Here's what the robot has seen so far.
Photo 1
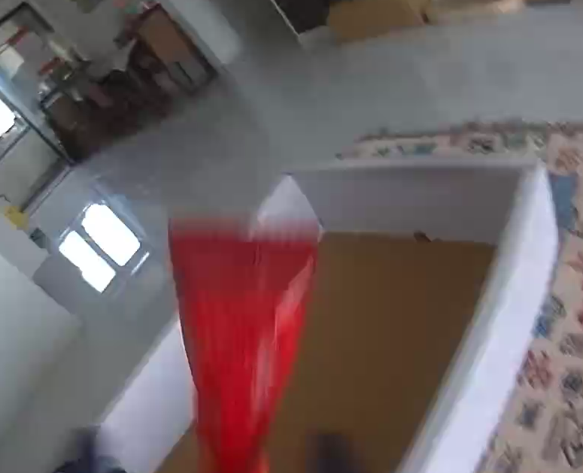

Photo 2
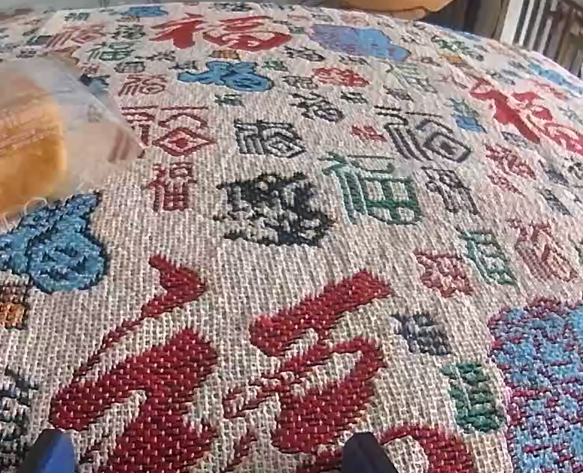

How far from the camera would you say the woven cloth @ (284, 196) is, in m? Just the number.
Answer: 0.20
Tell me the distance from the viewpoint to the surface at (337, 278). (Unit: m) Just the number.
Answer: 0.17
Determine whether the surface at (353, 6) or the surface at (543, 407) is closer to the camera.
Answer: surface at (543, 407)
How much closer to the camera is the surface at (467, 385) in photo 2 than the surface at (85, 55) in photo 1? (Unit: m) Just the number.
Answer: 4.30
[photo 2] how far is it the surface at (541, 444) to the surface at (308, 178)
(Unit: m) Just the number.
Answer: 0.14
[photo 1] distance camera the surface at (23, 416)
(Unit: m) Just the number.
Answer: 1.67
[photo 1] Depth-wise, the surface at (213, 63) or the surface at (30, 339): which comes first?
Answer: surface at (30, 339)
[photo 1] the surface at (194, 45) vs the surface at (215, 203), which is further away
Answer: surface at (194, 45)
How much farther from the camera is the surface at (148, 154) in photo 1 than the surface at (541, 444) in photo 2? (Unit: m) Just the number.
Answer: 3.31
